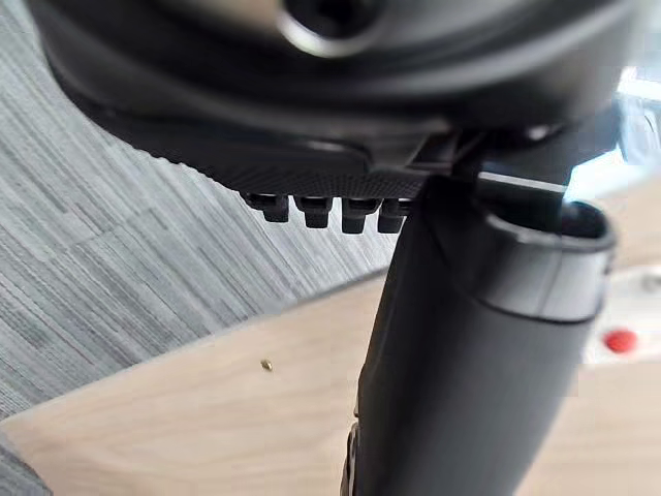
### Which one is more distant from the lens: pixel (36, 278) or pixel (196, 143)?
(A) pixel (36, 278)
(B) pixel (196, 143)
A

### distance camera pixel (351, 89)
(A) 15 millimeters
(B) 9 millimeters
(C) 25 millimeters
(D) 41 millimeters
D

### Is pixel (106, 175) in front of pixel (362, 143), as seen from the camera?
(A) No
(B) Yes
A

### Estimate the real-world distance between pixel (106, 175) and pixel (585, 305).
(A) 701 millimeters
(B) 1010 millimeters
B

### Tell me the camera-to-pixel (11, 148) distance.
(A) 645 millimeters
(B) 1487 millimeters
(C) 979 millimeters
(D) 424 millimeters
A

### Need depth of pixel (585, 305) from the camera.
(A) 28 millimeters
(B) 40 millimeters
B

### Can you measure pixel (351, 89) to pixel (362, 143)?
9 millimeters.

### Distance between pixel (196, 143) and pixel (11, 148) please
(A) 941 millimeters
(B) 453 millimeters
A

